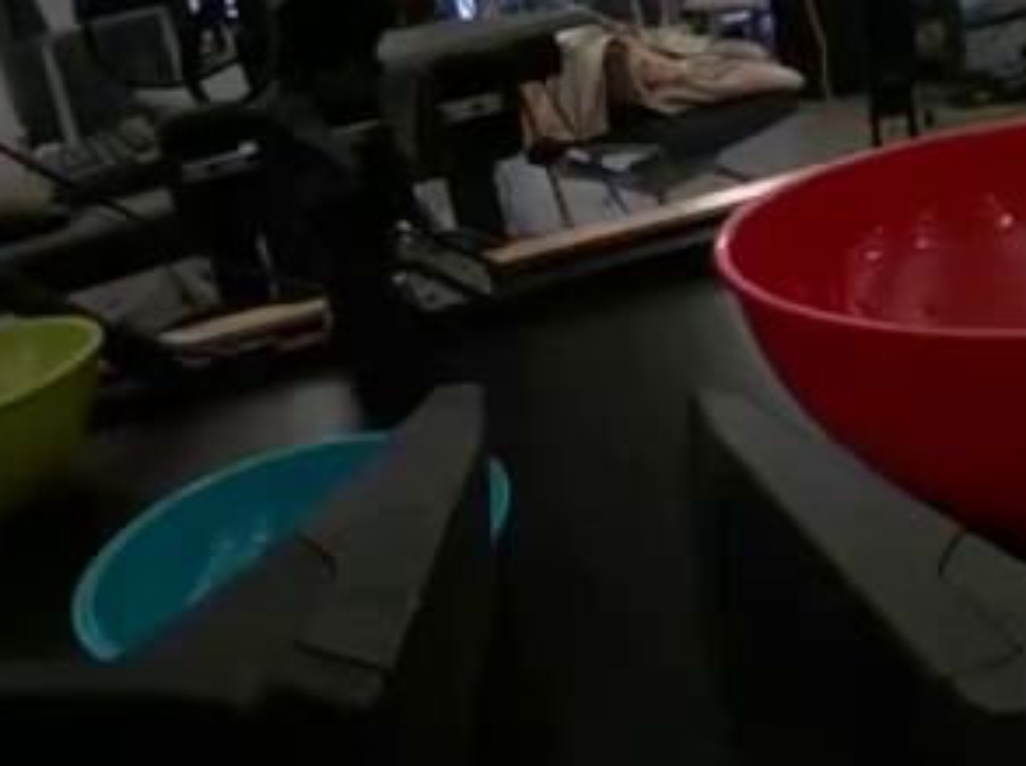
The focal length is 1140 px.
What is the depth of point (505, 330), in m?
0.72
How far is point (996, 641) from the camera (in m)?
0.06
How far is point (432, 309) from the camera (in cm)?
76.7
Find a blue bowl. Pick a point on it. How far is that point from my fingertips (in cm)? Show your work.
Where the fingertips would meet: at (582, 433), depth ≈ 10.9 cm
Blue bowl: at (208, 529), depth ≈ 44.8 cm
Ahead = object depth − fingertip depth = 44.8 − 10.9 = 33.9 cm
Right of the fingertips ≈ -11.4 cm
Down from the fingertips ≈ 9.6 cm
Total distance = √(ahead² + right² + down²) = √(33.9² + (-11.4)² + 9.6²) = 37.0 cm
